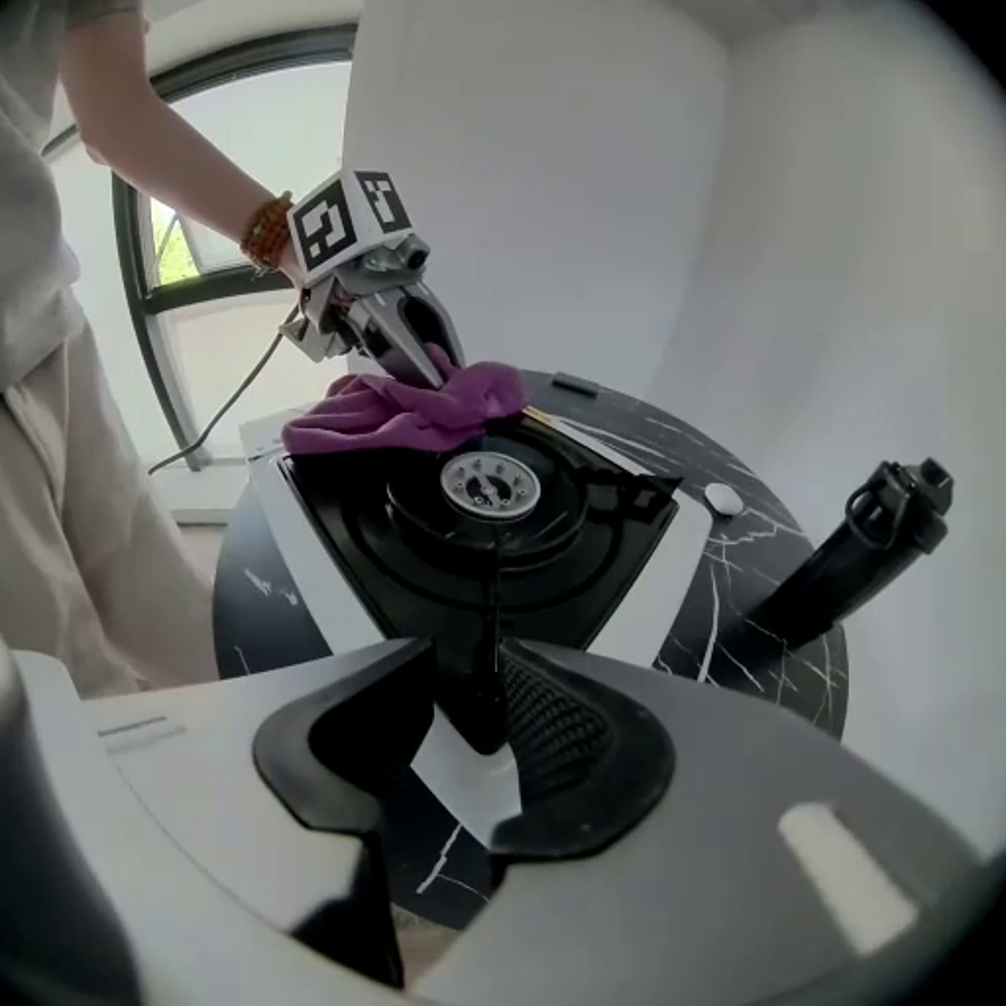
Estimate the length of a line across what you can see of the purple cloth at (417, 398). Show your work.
True span ≈ 16.1 cm
Edges: (322, 400), (524, 397)
Span in the image = √((524 − 322)² + (400 − 397)²) = 202 px
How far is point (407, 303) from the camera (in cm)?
23.2
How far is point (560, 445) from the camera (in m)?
0.244
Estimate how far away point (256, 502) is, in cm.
27.1
